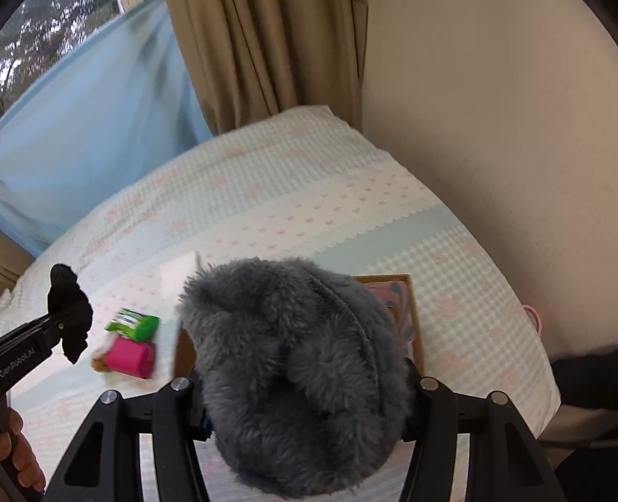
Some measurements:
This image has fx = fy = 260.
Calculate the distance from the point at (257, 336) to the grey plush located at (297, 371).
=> 1.7 cm
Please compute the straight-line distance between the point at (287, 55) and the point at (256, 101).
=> 19.1 cm
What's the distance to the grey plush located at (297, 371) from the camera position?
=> 7.5 cm
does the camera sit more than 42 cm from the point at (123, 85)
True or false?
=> True
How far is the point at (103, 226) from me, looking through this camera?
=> 58.5 cm
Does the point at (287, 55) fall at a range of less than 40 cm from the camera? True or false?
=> False
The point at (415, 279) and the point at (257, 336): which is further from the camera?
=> The point at (415, 279)
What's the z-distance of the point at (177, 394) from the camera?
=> 6.7 cm
